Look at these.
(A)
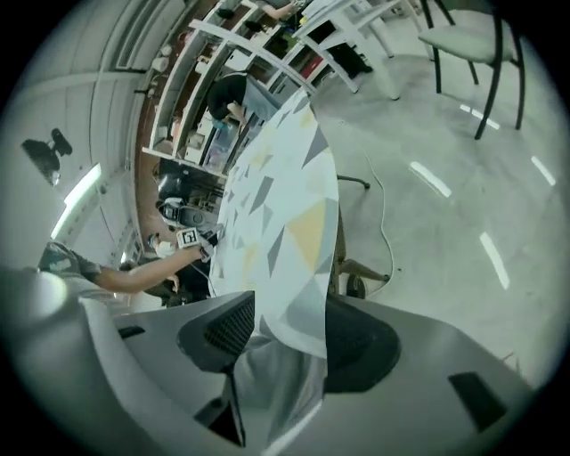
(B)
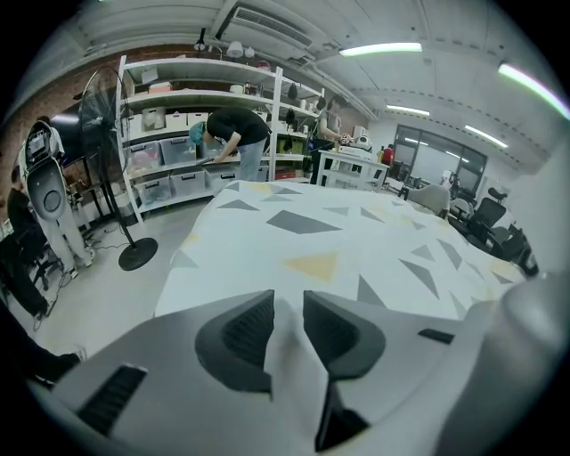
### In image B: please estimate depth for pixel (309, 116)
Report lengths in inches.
84.1 in

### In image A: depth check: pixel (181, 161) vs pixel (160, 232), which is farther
Pixel (160, 232)

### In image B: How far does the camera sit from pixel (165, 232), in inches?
44.0 in

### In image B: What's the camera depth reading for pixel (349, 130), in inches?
144.5 in

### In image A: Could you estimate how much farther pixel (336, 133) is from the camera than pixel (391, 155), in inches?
15.2 in

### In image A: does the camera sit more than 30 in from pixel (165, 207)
Yes

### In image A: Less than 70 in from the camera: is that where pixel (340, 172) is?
Yes

